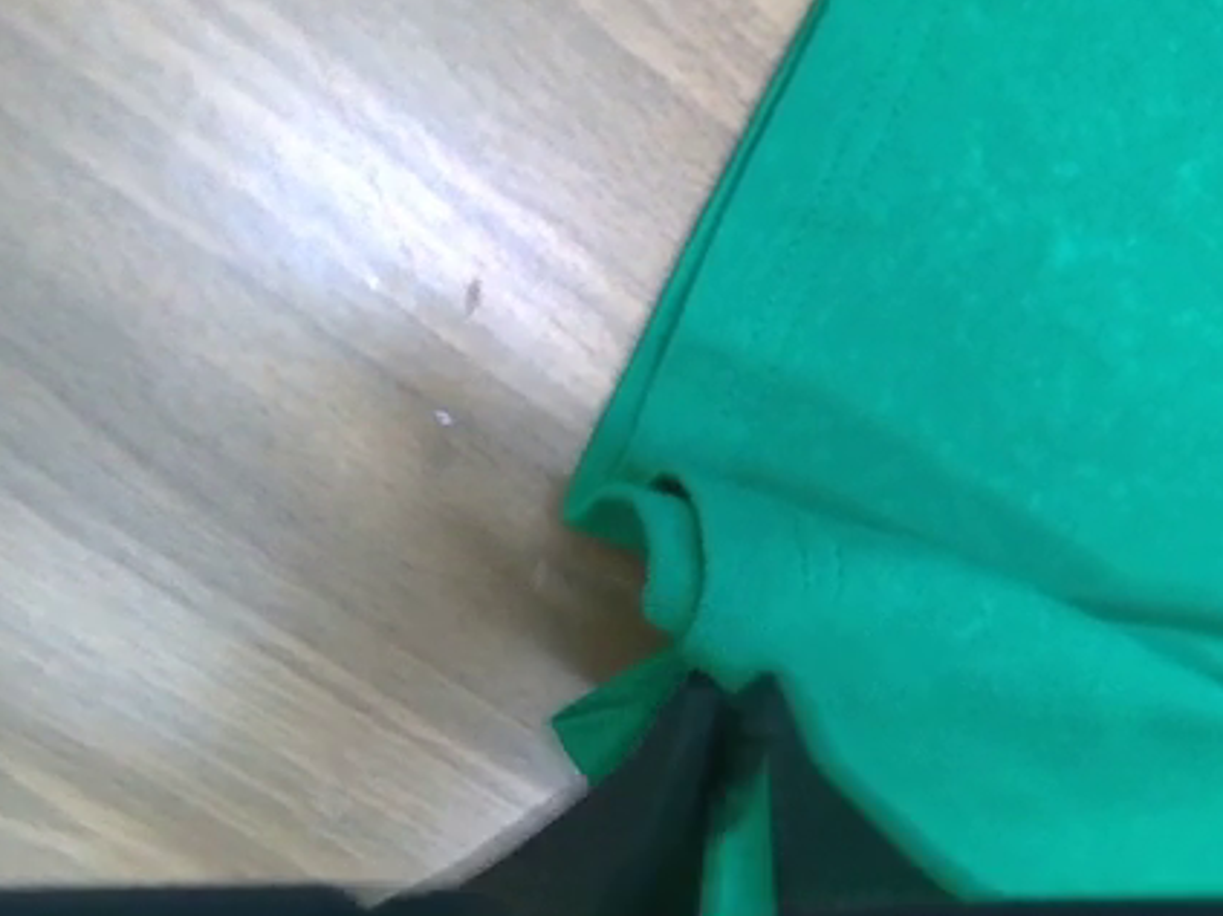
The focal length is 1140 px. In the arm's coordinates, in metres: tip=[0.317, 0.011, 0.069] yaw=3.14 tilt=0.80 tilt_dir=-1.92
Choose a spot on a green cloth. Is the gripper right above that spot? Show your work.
Green cloth: at (1160, 385)
Going straight down, the gripper lands at: (650, 632)
Gap right in the picture ≈ 0.106 m
Gap up in the picture ≈ 0.042 m
Picture right, in the arm's axes = (cos(yaw), sin(yaw)) = (cos(3.14), sin(3.14)) = (-1.000, 0.002)
Picture up, in the arm's axes = (-sin(yaw), cos(yaw)) = (-0.002, -1.000)
Move = gap right × picture right + gap up × picture up = 0.106 × (-1.000, 0.002) + 0.042 × (-0.002, -1.000) = (-0.106, -0.042) m
Goal = tip + move = (0.317, 0.011) + (-0.106, -0.042) = (0.211, -0.031) m
Length of the move = √((-0.106)² + (-0.042)²) = 0.114 m
Lined up (within 0.02 m)? 0.114 ≥ 0.02, so no
